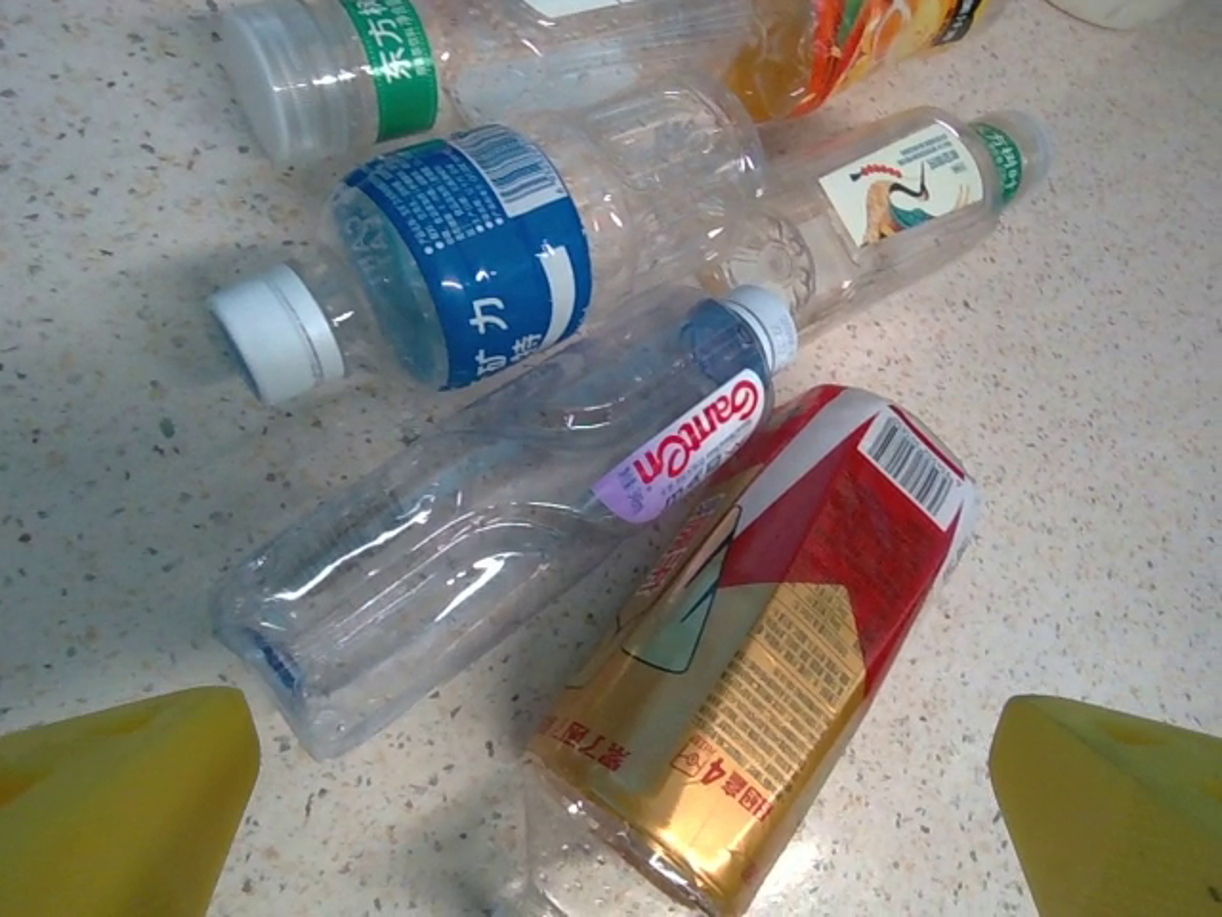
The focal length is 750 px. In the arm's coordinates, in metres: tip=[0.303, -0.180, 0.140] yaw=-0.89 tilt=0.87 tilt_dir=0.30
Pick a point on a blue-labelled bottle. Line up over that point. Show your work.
Blue-labelled bottle: at (459, 258)
Spot straight below the gripper: (440, 715)
Error right in the image ≈ -0.014 m, after correcting for the viewing angle (in raw pixels, the point is right of the landing spot)
Error up in the image ≈ 0.103 m
Image right, in the arm's axes = (cos(yaw), sin(yaw)) = (cos(-0.89), sin(-0.89)) = (0.629, -0.777)
Image up, in the arm's axes = (-sin(yaw), cos(yaw)) = (0.777, 0.629)
Move = error right × image right + error up × image up = -0.014 × (0.629, -0.777) + 0.103 × (0.777, 0.629) = (0.071, 0.076) m
New position = tip + move = (0.303, -0.180) + (0.071, 0.076) = (0.374, -0.104) m
Distance to move = √(0.071² + 0.076²) = 0.104 m
Lined up already (within 0.02 m)? 0.104 ≥ 0.02, so no
